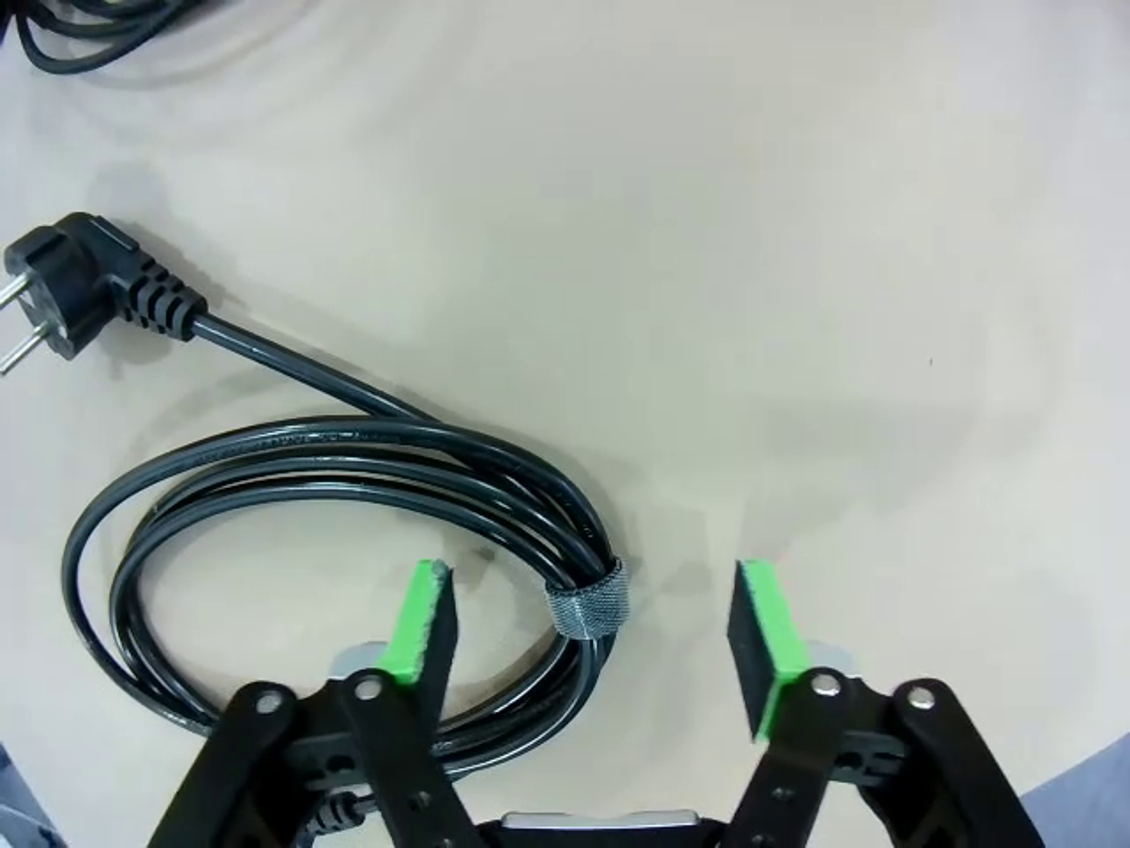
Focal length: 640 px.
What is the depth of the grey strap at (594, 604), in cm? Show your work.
Physical span ≈ 1.8 cm
Endpoints: (554, 619), (627, 593)
Span in the image = √((627 - 554)² + (619 - 593)²) = 77 px
Depth = focal length · physical span / span in the image = 640 · 1.8 / 77 = 15.0 cm
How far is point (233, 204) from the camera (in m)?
0.14
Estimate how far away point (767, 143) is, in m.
0.14
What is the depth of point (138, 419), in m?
0.15
